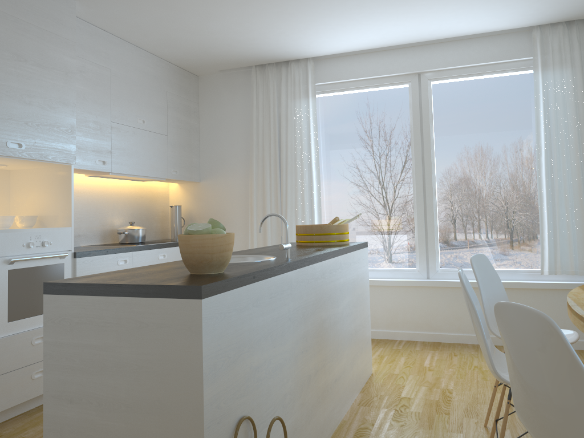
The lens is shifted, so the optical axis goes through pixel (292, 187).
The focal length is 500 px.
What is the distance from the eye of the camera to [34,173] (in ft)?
11.7

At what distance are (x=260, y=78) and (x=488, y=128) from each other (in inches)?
89.0

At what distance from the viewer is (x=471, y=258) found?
2.86 m

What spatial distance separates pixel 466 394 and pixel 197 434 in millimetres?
2271

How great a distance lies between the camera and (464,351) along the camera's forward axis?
4.16m

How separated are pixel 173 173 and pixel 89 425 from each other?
352cm

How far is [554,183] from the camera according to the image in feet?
13.8

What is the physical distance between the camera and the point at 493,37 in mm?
4465

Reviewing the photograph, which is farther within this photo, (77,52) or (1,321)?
(77,52)

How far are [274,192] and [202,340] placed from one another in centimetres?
359

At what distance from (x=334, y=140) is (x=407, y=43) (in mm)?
1133

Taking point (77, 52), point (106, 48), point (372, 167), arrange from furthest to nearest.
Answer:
point (372, 167)
point (106, 48)
point (77, 52)

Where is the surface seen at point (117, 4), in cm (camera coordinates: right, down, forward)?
(-125, -131, 361)

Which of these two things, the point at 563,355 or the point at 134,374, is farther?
the point at 134,374

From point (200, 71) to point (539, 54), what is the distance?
322cm

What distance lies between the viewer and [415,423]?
2760mm

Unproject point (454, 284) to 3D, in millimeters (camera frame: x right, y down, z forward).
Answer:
(1425, 858, 4432)

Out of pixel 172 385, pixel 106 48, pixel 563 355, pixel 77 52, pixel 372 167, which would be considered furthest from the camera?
pixel 372 167

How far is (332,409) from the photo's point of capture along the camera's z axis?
268 centimetres

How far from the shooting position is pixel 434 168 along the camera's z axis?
466cm

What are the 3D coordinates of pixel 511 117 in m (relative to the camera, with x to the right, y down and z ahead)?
(1.94, -0.62, 4.47)

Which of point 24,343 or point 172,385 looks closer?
point 172,385

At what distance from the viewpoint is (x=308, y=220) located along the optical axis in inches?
194
